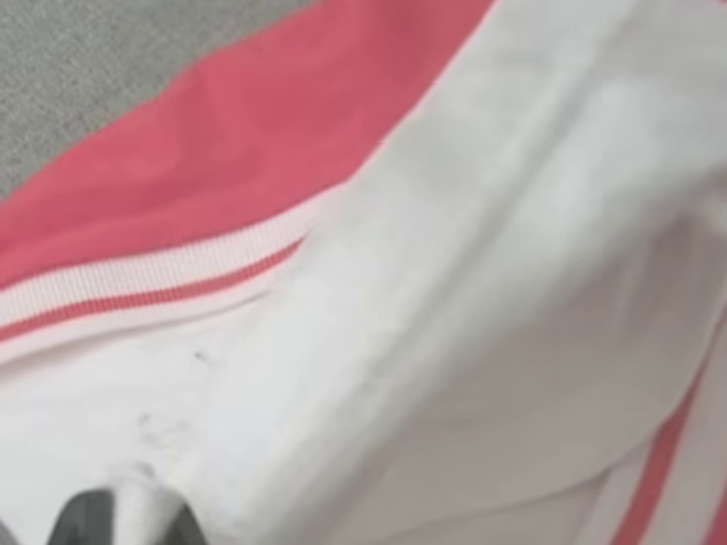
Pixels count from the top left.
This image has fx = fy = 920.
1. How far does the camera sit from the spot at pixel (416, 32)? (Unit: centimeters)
19.2 cm
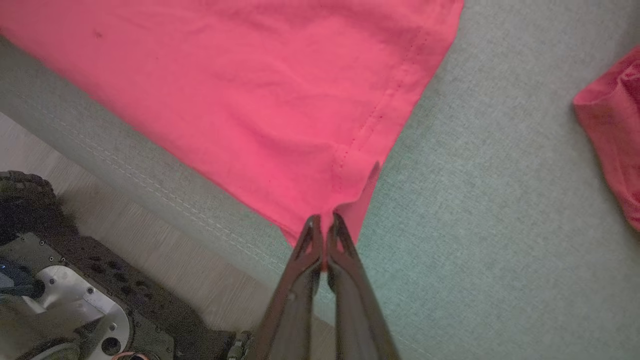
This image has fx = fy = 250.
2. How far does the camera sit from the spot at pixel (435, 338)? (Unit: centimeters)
17.2 cm
